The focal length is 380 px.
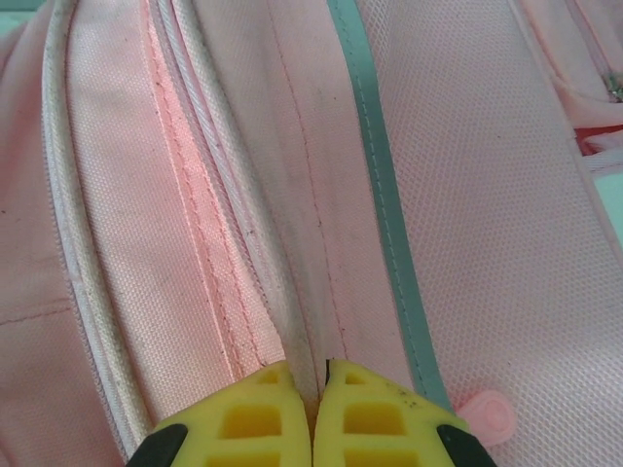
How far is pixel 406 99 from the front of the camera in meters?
0.132

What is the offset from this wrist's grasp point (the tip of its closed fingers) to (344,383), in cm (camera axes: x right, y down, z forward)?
(0.6, -0.6, -1.6)

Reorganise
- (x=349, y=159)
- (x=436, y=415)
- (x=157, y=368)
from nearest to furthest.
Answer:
(x=436, y=415) → (x=157, y=368) → (x=349, y=159)

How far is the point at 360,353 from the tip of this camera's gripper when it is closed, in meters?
0.027

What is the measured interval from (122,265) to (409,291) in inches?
3.37

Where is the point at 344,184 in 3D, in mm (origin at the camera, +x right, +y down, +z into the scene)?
(10, -17, 122)

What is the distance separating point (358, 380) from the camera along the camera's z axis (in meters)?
0.079

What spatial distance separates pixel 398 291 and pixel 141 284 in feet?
0.250

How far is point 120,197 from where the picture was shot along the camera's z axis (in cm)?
10.9

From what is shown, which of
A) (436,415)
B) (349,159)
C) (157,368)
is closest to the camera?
(436,415)

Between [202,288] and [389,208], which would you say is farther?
[389,208]

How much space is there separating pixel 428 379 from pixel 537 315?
4.3cm

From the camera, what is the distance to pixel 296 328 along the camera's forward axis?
3.17 inches

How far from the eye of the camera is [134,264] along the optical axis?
104mm

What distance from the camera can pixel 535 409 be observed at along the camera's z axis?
0.118 metres

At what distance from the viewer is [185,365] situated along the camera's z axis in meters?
0.100

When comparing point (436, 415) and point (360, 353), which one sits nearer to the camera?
point (436, 415)

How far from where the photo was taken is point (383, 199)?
125 mm

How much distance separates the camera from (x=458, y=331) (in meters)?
0.123

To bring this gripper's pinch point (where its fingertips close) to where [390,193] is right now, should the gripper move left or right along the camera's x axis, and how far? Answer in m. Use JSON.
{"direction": "right", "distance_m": 0.025}

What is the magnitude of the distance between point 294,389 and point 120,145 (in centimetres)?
8.7

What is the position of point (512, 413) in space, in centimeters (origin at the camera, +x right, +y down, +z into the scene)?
(6.2, 5.4, 11.8)

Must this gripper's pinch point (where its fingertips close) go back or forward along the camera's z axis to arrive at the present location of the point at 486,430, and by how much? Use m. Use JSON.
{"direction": "forward", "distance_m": 0.023}

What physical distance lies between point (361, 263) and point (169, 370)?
0.062m

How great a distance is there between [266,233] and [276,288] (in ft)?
0.039

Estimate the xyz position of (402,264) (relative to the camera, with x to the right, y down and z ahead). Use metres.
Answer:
(0.029, 0.009, 0.124)
